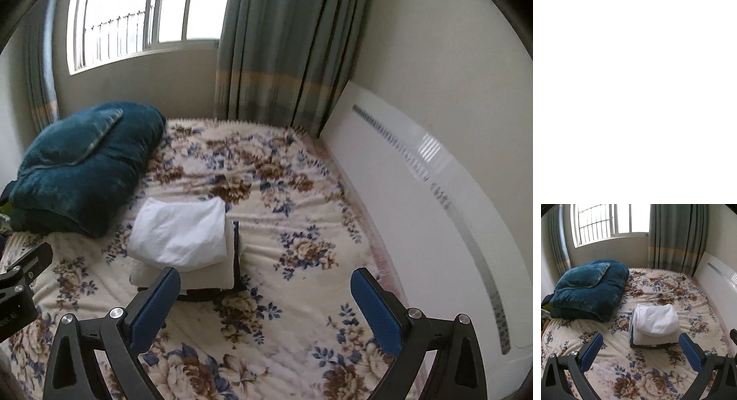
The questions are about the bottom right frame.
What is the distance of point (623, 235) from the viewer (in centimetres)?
127.6

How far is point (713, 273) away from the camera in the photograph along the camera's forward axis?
34.25 inches

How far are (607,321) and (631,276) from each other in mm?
700

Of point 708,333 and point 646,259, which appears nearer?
point 708,333

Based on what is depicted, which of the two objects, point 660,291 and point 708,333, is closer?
point 708,333

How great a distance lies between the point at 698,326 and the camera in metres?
0.620

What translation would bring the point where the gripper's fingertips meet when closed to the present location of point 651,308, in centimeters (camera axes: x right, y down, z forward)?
(6.9, -0.1, 41.2)

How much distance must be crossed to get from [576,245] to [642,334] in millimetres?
1959

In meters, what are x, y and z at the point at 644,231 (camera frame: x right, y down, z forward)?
(0.088, -1.204, 1.227)

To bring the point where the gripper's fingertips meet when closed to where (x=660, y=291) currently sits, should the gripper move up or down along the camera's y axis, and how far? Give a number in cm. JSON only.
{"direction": "up", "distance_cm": 14.9}

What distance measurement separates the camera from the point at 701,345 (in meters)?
0.500

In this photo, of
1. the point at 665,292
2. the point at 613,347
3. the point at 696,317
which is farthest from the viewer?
the point at 665,292

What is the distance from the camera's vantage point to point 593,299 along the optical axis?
57.7 cm

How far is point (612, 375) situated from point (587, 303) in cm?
48.9

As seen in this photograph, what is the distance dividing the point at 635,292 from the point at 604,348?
1.961 feet

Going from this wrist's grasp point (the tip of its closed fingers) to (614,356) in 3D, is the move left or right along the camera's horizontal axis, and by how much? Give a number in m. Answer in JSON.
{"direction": "left", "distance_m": 0.155}

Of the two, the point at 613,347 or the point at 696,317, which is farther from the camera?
the point at 696,317

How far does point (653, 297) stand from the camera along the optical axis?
0.862 meters

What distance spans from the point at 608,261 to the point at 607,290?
539 mm

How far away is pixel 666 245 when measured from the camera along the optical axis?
1.178m

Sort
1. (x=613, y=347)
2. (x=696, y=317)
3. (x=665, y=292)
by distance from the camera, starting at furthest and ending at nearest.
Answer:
(x=665, y=292), (x=696, y=317), (x=613, y=347)

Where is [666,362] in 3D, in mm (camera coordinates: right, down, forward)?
(168, 366, 454)

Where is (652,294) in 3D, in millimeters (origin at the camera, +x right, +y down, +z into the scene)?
(132, -77, 897)

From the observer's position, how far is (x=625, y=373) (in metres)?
0.411

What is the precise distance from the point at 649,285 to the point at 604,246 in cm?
109.8

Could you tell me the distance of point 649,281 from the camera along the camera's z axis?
1.054m

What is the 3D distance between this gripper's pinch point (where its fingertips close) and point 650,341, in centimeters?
37.5
